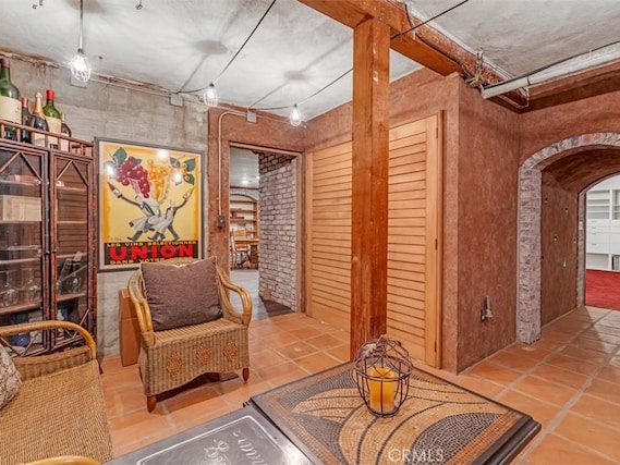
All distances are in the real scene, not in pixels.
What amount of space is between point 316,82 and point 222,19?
44.2 inches

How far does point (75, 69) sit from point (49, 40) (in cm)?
71

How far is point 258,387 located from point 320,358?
2.26 feet

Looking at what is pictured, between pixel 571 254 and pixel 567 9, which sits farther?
pixel 571 254

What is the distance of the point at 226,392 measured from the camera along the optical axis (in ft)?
7.84

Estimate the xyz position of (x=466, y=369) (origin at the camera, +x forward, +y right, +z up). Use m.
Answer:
(2.69, 1.30, -1.14)

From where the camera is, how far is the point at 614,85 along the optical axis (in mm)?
2618

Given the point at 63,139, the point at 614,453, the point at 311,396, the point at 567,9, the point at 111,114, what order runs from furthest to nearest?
the point at 111,114 > the point at 63,139 > the point at 567,9 > the point at 614,453 > the point at 311,396

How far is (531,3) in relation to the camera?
197 centimetres

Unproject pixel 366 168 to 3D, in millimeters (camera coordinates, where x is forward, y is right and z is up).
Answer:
(1889, 329, 369)

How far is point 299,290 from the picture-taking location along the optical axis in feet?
14.5

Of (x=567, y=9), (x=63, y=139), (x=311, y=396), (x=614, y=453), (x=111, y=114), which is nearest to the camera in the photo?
(x=311, y=396)

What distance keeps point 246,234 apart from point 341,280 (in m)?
7.36

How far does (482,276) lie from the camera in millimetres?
2818

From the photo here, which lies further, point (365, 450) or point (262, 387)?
point (262, 387)

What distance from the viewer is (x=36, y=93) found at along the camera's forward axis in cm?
275

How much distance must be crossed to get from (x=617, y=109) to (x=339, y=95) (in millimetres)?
2390

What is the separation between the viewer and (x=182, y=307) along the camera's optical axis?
96.2 inches

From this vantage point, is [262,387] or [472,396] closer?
[472,396]

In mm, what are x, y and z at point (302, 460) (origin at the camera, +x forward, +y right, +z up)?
(891, -19, -612)

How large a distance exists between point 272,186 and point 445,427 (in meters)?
4.20

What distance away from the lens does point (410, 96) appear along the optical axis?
2.92 m

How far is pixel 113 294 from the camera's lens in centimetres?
315
